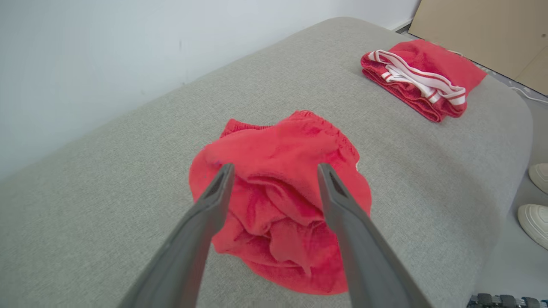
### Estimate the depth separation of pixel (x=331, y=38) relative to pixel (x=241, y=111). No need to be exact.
148 mm.

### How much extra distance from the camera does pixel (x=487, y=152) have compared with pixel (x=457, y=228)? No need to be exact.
55 mm.

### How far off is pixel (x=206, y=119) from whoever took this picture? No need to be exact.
288 mm.

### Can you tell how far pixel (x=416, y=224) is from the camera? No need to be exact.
210 mm.

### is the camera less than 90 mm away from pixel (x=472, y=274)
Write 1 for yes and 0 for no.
0

